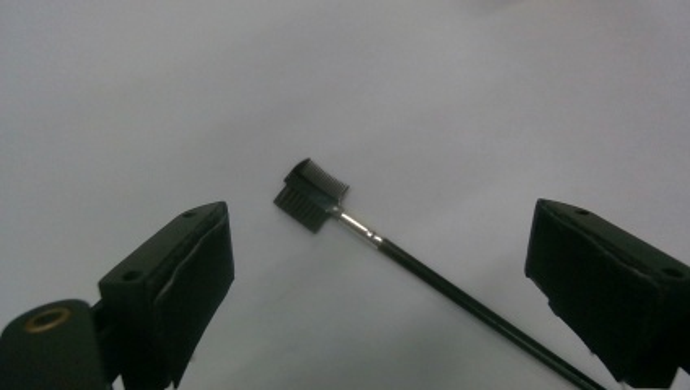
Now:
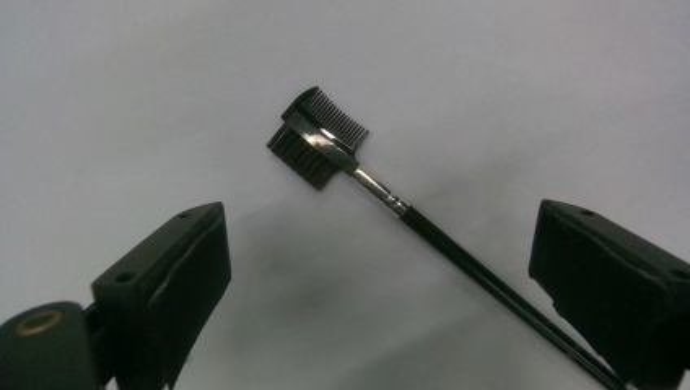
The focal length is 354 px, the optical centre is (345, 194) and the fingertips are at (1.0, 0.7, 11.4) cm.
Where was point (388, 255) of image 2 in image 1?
[373, 281]
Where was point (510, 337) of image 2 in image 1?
[493, 352]
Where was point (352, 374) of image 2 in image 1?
out of view
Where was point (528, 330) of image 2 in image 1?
[511, 346]
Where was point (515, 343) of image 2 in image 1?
[498, 358]
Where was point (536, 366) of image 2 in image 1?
[523, 379]
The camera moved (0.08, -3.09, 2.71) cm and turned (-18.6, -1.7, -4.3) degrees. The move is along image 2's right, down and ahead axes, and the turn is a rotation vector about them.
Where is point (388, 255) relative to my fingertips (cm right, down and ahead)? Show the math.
Same point in image 1: (373, 281)
Lens distortion: small
Without the rotation = (373, 281) rotated by (18.6, 1.7, 4.3) degrees = (381, 167)
Parallax in y = 167 - 255 = -88 px
Pixels from centre = 167 - 194 = -27 px
Depth = (focal length × move down - pixels from centre × move ahead) / parallax = (354 × (-3.09) - (-27) × 2.71) / (-88) = (-1093.86 - (-73.17)) / (-88) = -1020.69 / (-88) = 11.6 cm
Right of the camera = (x - centre x) × depth / focal length = (388 - 345) × 11.6 / 354 = 1.4 cm
Down from the camera = (y - centre y) × depth / focal length = (255 - 194) × 11.6 / 354 = 2.0 cm
Offset = (right, down, depth) - fingertips = (1.4, 2.0, 11.6) - (1.0, 0.7, 11.4) = (0.4, 1.3, 0.2) cm
Between the fingers? maybe
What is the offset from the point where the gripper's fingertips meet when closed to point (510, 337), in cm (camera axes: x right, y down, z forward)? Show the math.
Same point in image 1: (493, 352)
Lens distortion: small
Without the rotation = (493, 352) rotated by (18.6, 1.7, 4.3) degrees = (485, 239)
Parallax in y = 239 - 337 = -98 px
Pixels from centre = 239 - 194 = 45 px
Depth = (focal length × move down - pixels from centre × move ahead) / parallax = (354 × (-3.09) - 45 × 2.71) / (-98) = (-1093.86 - 121.95) / (-98) = -1215.81 / (-98) = 12.4 cm
Right of the camera = (x - centre x) × depth / focal length = (510 - 345) × 12.4 / 354 = 5.8 cm
Down from the camera = (y - centre y) × depth / focal length = (337 - 194) × 12.4 / 354 = 5.0 cm
Offset = (right, down, depth) - fingertips = (5.8, 5.0, 12.4) - (1.0, 0.7, 11.4) = (4.8, 4.3, 1.0) cm
Between the fingers? no
